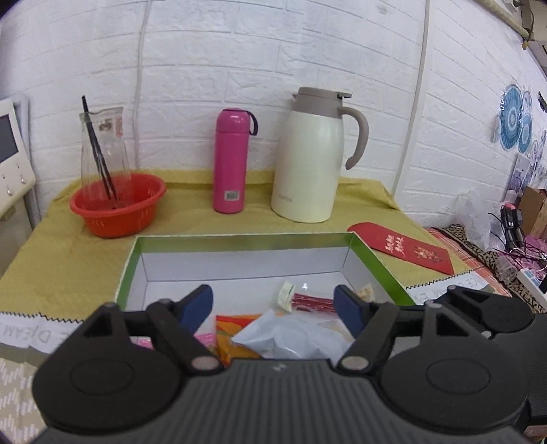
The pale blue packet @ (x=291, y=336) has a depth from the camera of twenty centimetres.
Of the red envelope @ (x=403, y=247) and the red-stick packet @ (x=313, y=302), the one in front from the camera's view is the red-stick packet.
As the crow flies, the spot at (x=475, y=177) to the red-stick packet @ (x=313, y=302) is ninety-four centimetres.
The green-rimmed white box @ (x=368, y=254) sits thirty-one centimetres from the camera.
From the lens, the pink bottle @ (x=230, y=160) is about forty-five centimetres away.
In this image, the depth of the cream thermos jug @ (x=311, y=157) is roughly forty-five centimetres.
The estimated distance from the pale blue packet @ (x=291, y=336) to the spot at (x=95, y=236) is thirty-six centimetres.
